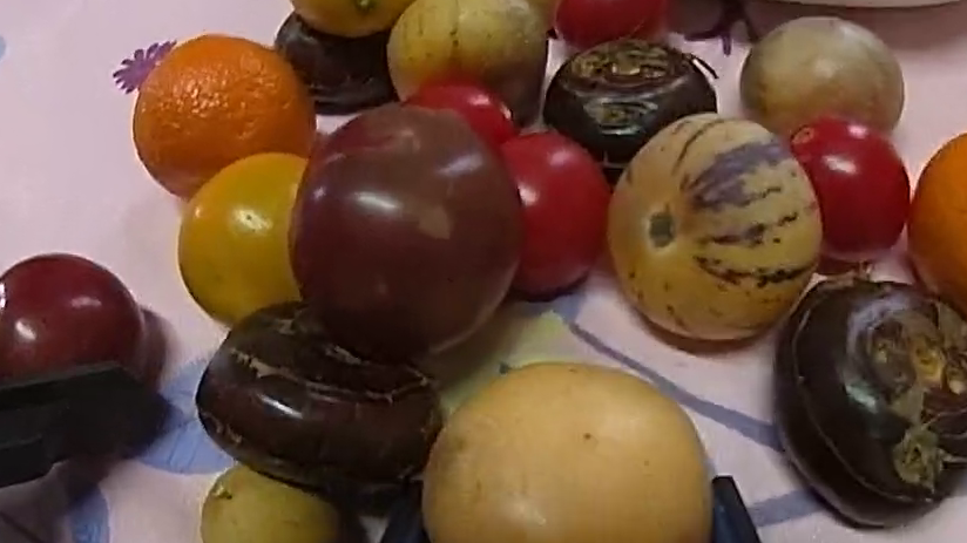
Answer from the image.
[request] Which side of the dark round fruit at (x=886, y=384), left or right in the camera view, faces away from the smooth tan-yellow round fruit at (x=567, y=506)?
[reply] right
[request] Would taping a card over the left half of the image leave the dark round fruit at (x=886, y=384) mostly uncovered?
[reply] yes
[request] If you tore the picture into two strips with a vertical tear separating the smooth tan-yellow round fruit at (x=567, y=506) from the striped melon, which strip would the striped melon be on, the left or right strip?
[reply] right
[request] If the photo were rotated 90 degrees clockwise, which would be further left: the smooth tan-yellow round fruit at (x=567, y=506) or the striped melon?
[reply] the smooth tan-yellow round fruit
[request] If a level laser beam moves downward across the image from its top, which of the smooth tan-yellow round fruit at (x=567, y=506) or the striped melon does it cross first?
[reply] the striped melon
